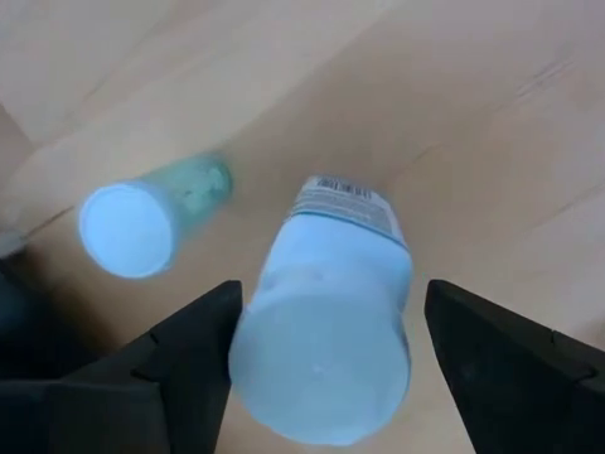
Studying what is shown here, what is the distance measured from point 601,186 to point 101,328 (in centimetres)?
21.9

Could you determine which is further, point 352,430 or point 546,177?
point 546,177

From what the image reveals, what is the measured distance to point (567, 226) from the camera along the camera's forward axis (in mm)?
152

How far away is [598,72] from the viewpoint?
136mm

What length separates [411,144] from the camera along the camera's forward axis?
0.150 metres

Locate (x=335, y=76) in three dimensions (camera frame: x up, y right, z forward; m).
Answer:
(0.054, 0.012, 0.146)

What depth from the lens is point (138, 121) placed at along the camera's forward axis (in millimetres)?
160

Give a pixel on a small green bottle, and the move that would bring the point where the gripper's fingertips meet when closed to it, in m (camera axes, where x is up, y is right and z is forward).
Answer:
(146, 221), offset (0.022, -0.049, -0.004)

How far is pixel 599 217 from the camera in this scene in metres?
0.150

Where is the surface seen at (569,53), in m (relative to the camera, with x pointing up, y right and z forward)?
(0.057, 0.088, 0.135)

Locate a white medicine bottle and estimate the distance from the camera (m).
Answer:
(322,341), 0.083 m

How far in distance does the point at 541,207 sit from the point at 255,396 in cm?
12.5

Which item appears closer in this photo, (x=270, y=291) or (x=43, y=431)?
(x=43, y=431)

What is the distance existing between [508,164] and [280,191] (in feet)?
0.278

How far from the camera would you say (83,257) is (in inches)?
7.22

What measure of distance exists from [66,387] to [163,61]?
14.0 centimetres

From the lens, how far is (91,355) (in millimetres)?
180

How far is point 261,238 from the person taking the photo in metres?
0.169

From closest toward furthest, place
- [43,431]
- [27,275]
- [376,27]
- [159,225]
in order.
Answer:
[43,431]
[159,225]
[376,27]
[27,275]
